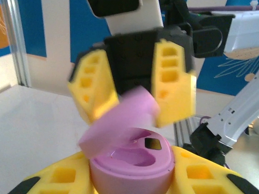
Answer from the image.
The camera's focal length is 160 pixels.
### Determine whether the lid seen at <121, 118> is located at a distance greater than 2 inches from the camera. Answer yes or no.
yes

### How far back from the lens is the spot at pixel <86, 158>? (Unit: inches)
Roughly 3.2 inches.

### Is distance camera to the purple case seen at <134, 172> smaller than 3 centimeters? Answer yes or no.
no

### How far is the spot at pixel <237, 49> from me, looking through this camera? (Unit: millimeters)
Looks like 252 millimeters.

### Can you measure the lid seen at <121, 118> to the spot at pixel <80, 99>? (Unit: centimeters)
About 5.1 centimeters.

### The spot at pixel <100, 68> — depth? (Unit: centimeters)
About 12.4 centimeters.

